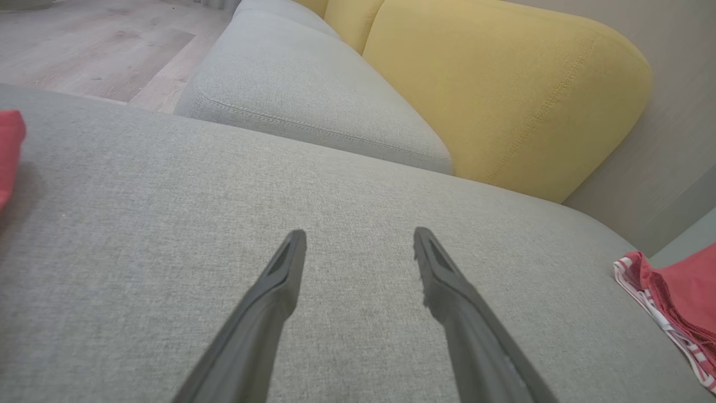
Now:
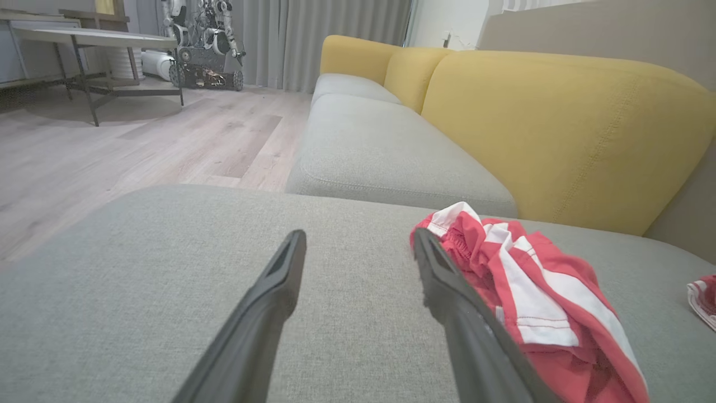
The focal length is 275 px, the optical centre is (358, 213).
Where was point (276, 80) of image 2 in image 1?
out of view
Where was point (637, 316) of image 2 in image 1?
[584, 294]
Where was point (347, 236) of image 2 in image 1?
[233, 177]
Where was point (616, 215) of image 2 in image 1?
[544, 182]
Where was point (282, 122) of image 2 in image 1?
[194, 42]
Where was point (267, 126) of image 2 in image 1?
[173, 43]
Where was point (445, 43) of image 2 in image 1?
out of view
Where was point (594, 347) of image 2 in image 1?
moved
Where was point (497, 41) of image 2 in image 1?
out of view
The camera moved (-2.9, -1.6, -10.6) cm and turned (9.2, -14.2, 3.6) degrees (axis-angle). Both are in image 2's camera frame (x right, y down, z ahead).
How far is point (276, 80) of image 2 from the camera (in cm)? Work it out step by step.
Match in image 1: out of view, so can't triangulate
Depth by eye ≈ 335.9 cm
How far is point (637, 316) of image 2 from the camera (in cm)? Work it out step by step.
Match in image 1: (584, 294)
Lens distortion: too large to triangulate
Depth by eye ≈ 28.9 cm
